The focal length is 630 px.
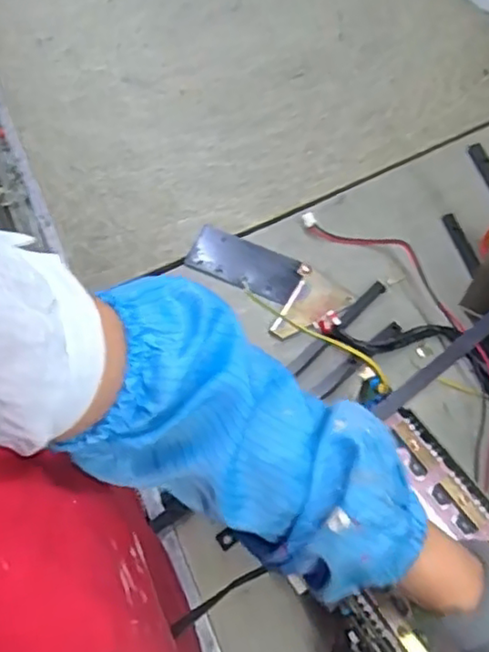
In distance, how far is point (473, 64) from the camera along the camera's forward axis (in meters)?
0.731

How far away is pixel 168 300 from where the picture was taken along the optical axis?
0.324 metres

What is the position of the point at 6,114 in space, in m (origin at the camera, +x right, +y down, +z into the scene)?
(-0.293, -0.261, 0.758)

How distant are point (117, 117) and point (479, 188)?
42.8 centimetres

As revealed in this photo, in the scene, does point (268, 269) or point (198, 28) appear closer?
point (268, 269)

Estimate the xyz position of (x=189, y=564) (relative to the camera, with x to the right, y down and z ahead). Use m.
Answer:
(-0.045, 0.193, 0.551)

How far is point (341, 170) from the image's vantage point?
70.2 centimetres

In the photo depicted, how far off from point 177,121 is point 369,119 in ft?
0.753

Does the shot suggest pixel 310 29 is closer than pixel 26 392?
No

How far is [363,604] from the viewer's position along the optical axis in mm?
426

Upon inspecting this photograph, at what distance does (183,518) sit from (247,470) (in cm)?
27.0

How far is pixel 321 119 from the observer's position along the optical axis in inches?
28.53

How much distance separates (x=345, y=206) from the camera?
2.222 feet

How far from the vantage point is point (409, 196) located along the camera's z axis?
2.233 ft

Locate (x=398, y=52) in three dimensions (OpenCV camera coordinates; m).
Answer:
(0.193, -0.342, 0.751)

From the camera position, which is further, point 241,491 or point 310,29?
point 310,29

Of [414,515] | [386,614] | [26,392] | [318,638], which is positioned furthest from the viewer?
[318,638]

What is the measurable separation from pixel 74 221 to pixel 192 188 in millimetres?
134

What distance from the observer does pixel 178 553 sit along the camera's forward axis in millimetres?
566

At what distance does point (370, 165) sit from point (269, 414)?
457 mm

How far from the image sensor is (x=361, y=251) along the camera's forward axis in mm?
646

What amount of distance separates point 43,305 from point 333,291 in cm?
43.5

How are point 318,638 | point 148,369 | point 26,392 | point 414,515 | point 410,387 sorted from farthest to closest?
point 318,638
point 410,387
point 414,515
point 148,369
point 26,392
